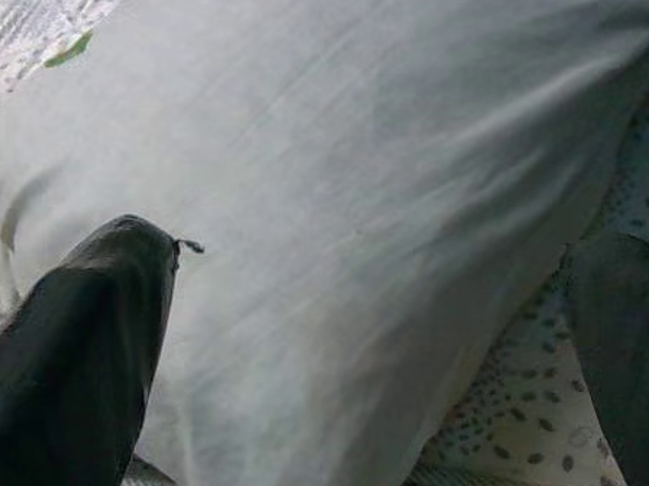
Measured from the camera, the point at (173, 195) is 26.2 cm away.
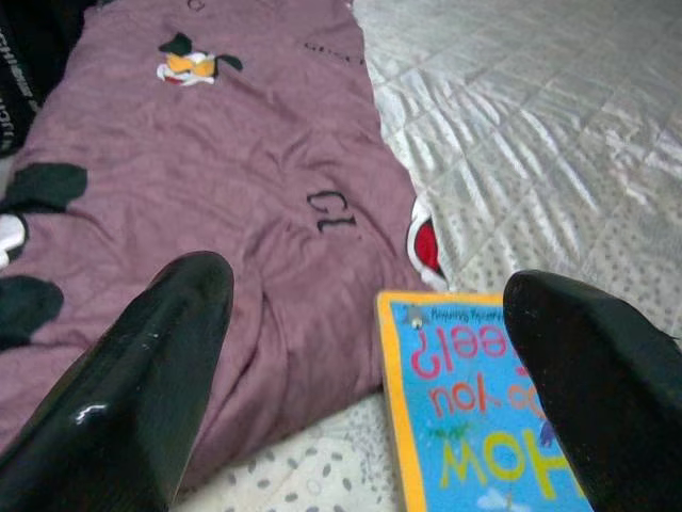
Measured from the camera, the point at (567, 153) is 60.2 cm away.
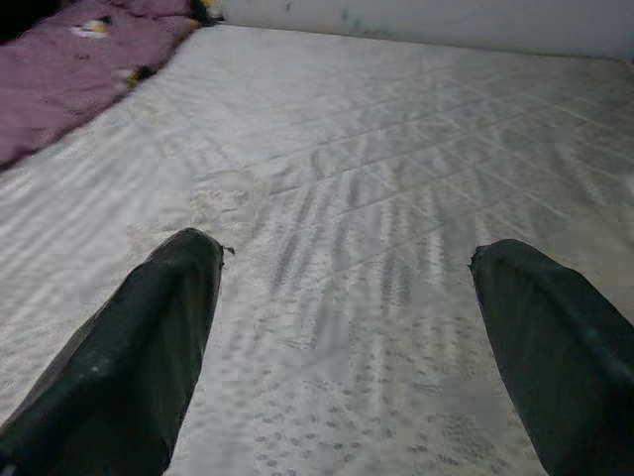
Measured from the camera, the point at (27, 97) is 85.0 cm away.
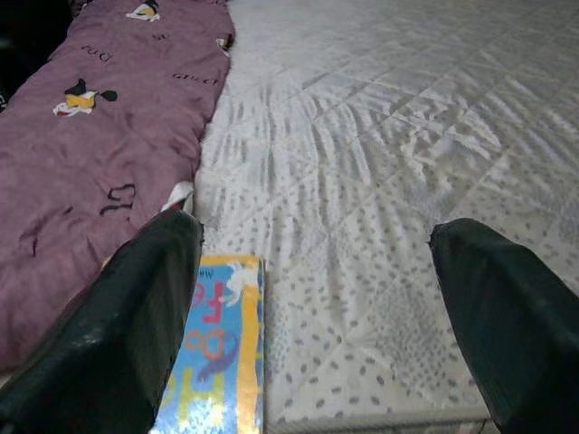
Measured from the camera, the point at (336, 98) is 68.8 cm away.
